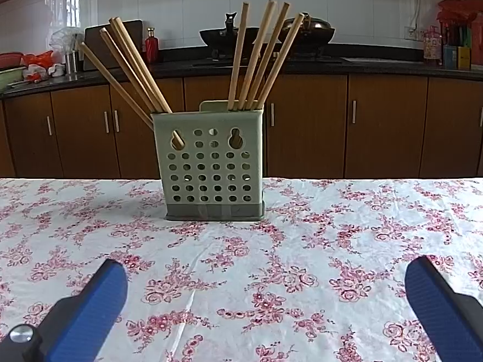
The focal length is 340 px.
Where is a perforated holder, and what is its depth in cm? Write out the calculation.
Location: (212, 179)
Edges: (207, 101), (208, 220)
Size in the image = sqrt((208 - 207)**2 + (220 - 101)**2) = 119 px
True size ~ 15.3 cm
Distance from the camera = focal length * true size / size in the image = 340 * 15.3 / 119 = 43.7 cm
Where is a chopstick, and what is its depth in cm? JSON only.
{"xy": [273, 43], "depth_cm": 31.6}
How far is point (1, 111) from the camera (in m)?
1.47
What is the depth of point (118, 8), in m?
1.84
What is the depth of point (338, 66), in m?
1.44
